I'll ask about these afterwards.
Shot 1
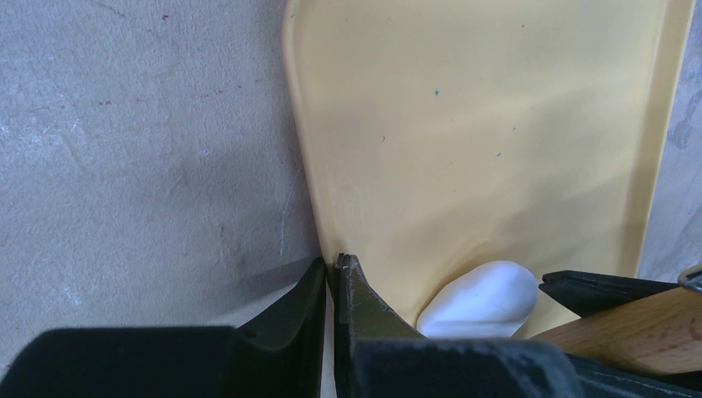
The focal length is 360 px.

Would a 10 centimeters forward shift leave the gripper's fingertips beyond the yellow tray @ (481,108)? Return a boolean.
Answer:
True
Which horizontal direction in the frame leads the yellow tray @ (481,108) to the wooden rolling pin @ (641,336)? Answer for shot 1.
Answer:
right
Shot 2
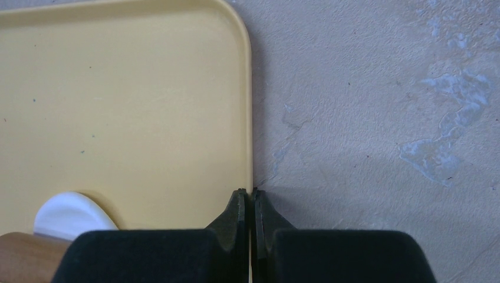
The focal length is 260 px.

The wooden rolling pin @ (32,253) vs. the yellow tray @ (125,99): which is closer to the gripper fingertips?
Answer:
yellow tray
